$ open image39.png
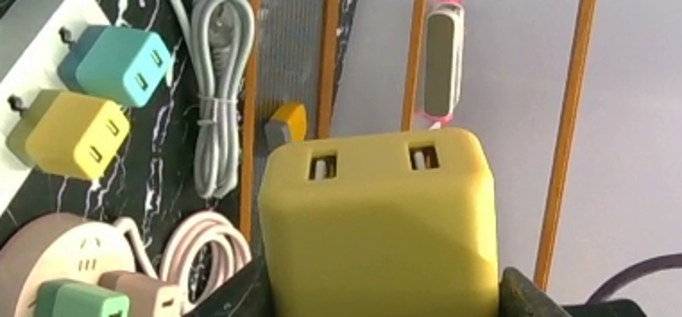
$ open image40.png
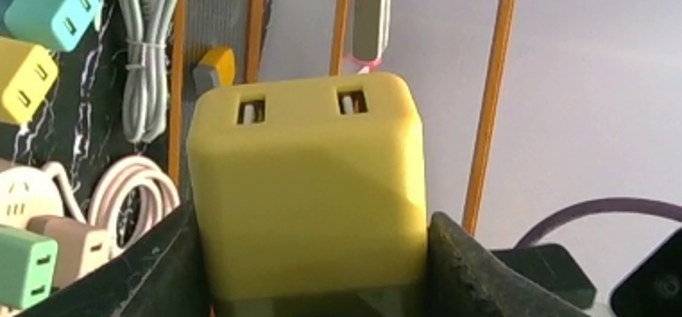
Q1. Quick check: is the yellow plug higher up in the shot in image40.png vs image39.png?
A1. Yes

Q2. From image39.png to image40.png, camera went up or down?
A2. Down

